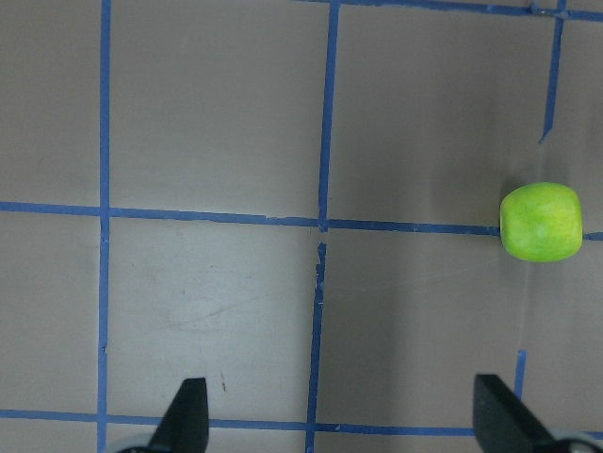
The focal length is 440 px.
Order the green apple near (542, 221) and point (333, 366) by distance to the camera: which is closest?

the green apple near (542, 221)

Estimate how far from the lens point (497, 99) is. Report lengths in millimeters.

477 millimeters

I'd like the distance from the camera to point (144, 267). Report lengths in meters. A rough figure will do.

0.49 meters

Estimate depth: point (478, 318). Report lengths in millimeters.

503 millimeters

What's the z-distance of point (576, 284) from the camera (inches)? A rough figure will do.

20 inches

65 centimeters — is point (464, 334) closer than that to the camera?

yes

